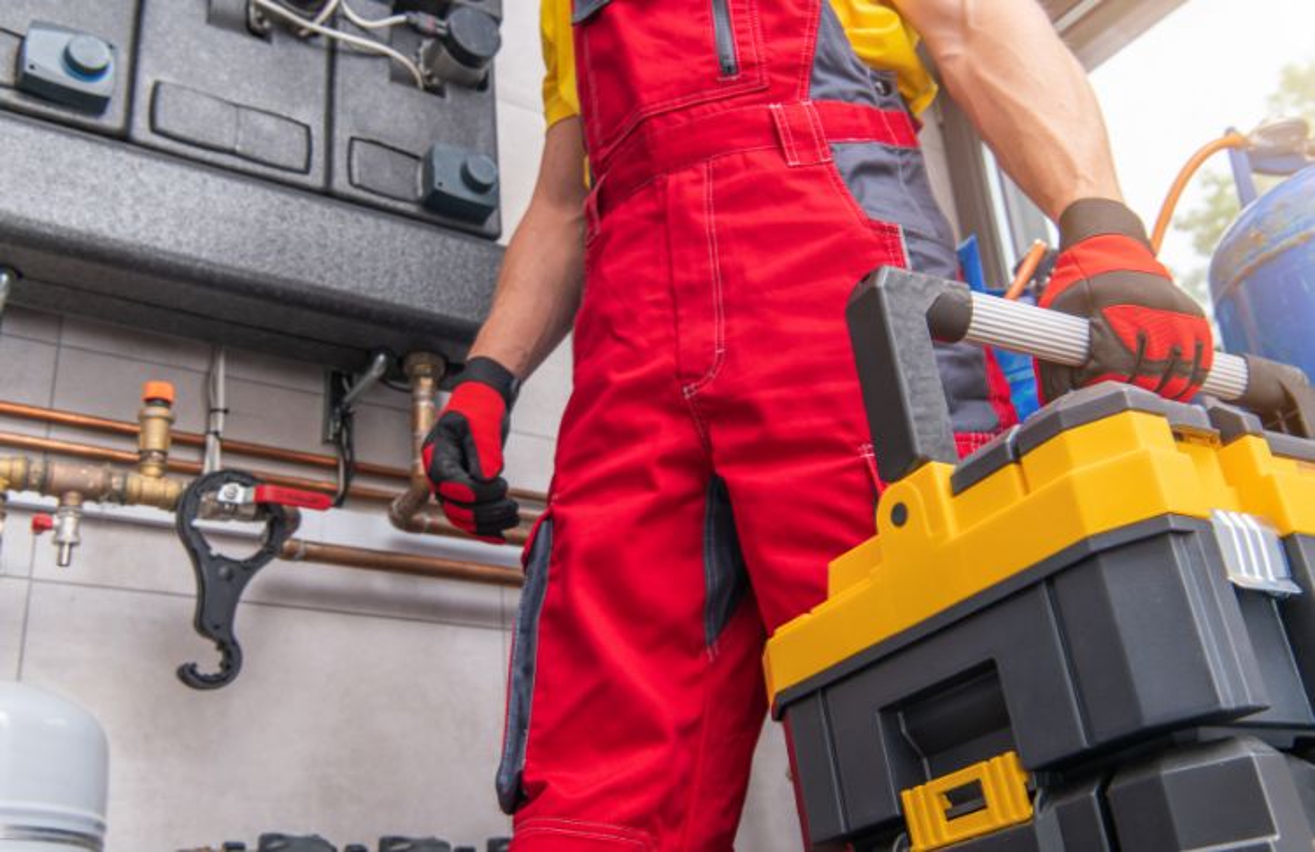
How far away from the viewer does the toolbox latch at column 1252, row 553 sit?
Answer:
Its depth is about 122cm.
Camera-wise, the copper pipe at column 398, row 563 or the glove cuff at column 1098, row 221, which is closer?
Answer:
It's the glove cuff.
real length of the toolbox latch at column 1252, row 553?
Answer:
Probably 7cm.
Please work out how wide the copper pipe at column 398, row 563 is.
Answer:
About 2cm, judging by the image.
